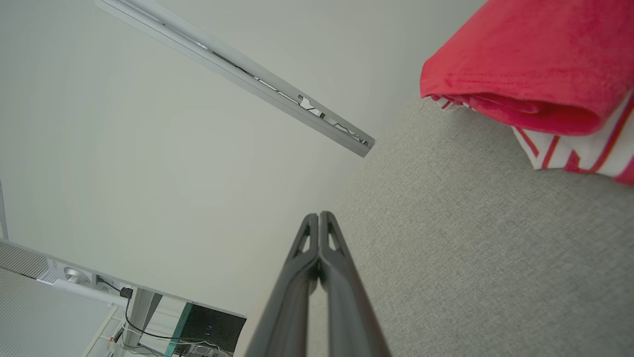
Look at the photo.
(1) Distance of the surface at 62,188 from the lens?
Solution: Maybe 81.1 centimetres.
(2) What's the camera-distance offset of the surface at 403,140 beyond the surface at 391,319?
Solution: by 12.6 centimetres
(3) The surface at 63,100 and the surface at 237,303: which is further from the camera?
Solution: The surface at 237,303, by depth.
